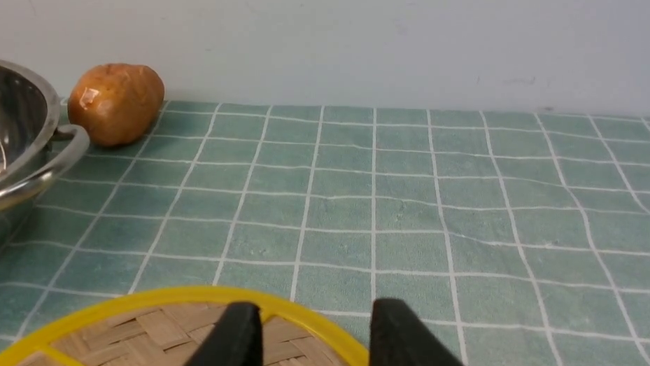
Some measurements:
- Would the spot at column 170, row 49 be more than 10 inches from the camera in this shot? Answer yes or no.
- yes
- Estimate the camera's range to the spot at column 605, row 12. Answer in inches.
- 19.9 inches
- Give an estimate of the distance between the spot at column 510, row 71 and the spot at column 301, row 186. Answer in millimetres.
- 214 millimetres
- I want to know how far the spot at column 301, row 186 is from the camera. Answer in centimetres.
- 45.4 centimetres
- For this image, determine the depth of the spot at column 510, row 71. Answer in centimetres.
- 53.9 centimetres
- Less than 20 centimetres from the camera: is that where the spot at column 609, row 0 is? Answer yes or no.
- no
